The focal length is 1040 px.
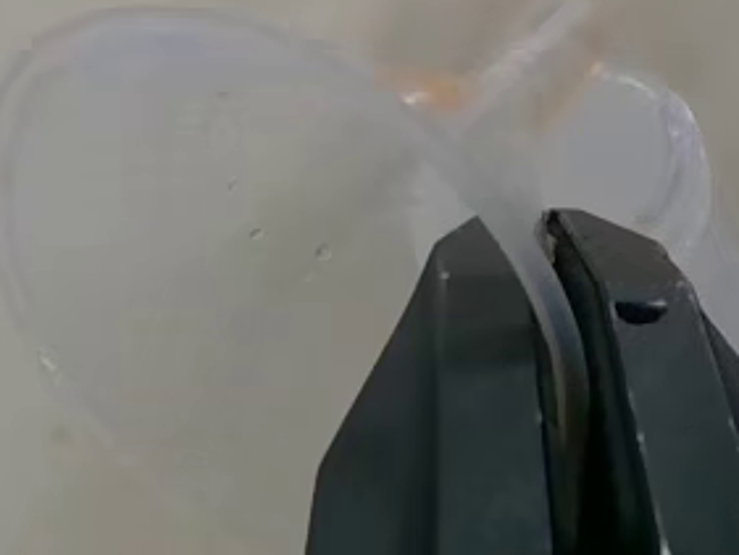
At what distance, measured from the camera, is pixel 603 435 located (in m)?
0.066

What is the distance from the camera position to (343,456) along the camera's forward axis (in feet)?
0.220

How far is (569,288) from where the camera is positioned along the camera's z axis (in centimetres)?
7.9

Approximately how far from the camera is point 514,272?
0.078m

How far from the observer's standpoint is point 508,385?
6.7cm
